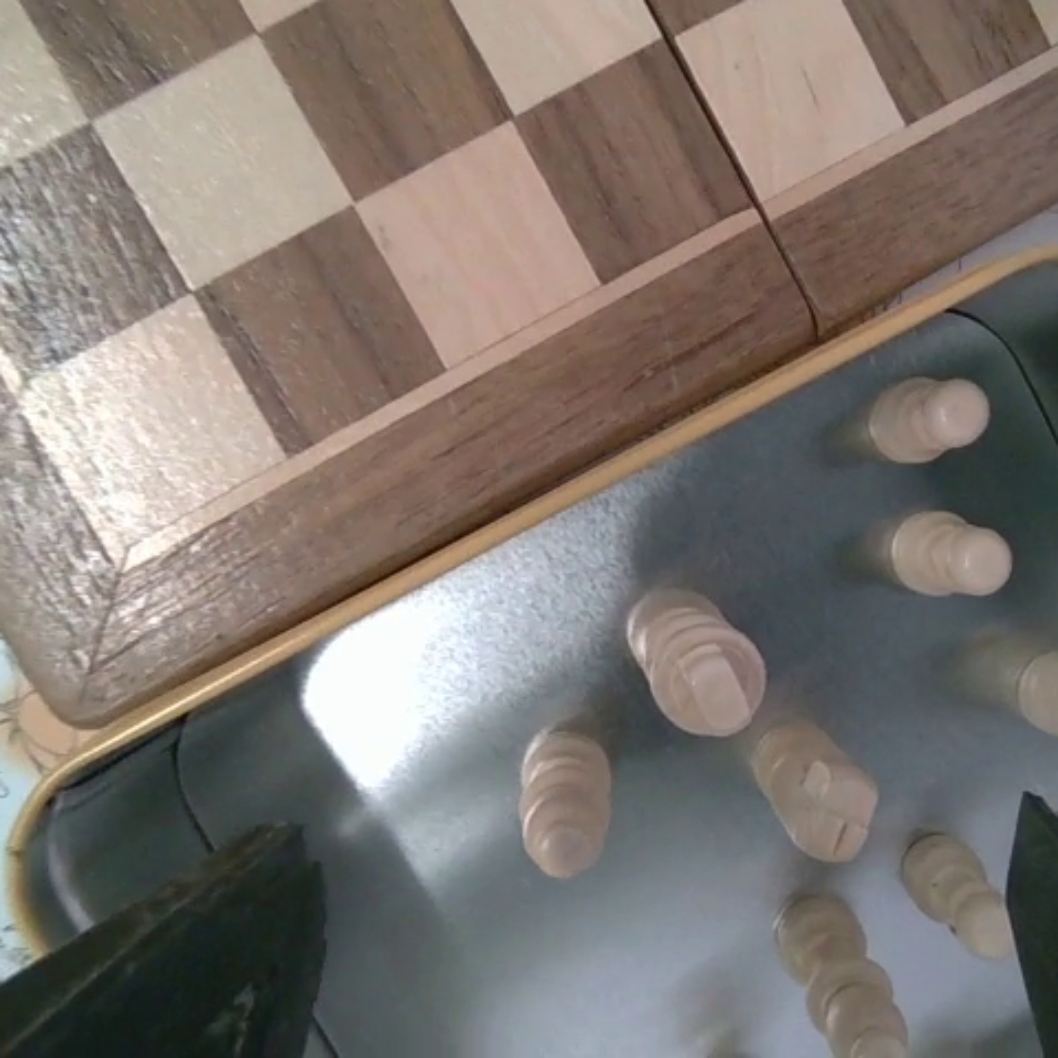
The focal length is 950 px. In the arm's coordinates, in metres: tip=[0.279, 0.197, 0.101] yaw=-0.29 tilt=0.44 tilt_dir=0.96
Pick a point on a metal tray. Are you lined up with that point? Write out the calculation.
Metal tray: pixel (355, 737)
Going straight down, the gripper lands at: (625, 702)
Offset right in the image ≈ -0.051 m
Offset up in the image ≈ -0.005 m
Image right, in the arm's axes = (cos(yaw), sin(yaw)) = (cos(-0.29), sin(-0.29)) = (0.958, -0.286)
Image up, in the arm's axes = (-sin(yaw), cos(yaw)) = (0.286, 0.958)
Move = offset right · image right + offset up · image up = -0.051 · (0.958, -0.286) + (-0.005) · (0.286, 0.958) = (-0.050, 0.010) m
New position = tip + move = (0.279, 0.197) + (-0.050, 0.010) = (0.229, 0.207) m
Distance to move = √((-0.050)² + 0.010²) = 0.051 m
Lined up (within 0.02 m)? 0.051 ≥ 0.02, so no
